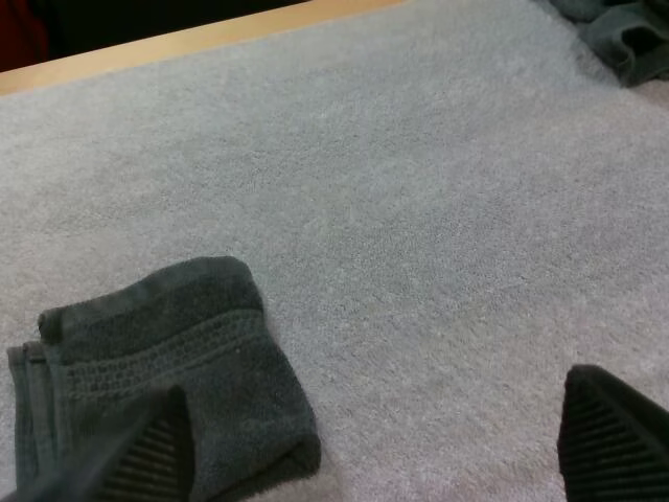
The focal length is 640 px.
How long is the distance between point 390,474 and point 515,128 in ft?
1.007

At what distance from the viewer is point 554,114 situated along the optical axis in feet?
1.716

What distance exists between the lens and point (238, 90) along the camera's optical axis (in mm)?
590

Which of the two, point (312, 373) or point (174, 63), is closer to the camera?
point (312, 373)

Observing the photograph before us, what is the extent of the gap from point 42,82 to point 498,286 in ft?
1.624

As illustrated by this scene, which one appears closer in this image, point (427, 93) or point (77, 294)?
point (77, 294)

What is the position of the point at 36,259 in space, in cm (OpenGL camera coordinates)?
(-22.4, 0.2, -46.1)

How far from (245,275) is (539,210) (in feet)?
0.689

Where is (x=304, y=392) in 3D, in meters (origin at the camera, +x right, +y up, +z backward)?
(-0.025, -0.075, -0.367)

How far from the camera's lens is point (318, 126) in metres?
0.541

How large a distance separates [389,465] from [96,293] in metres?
0.232

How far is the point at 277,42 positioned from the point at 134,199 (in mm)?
243

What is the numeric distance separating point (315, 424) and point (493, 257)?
0.556 feet

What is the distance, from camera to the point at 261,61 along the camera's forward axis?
62.0 centimetres

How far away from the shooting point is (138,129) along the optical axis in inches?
22.09

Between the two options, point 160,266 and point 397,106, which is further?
point 397,106

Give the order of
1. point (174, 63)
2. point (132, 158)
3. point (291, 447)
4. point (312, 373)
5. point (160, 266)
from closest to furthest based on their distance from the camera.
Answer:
point (291, 447) → point (312, 373) → point (160, 266) → point (132, 158) → point (174, 63)

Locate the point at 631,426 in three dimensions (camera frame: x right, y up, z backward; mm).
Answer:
(38, -22, -85)

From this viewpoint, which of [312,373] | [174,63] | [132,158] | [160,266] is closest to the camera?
[312,373]

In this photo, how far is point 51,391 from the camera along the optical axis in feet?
1.170

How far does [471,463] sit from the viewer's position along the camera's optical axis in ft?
1.087

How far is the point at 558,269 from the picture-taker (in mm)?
412

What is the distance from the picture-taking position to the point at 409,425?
34.9cm
